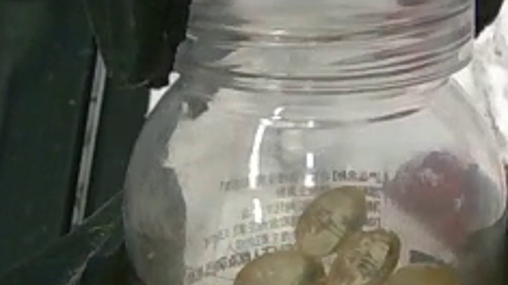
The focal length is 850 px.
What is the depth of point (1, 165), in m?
0.43
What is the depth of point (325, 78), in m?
0.09
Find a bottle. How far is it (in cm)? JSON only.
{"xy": [314, 186], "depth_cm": 9.4}
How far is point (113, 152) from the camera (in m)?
0.42
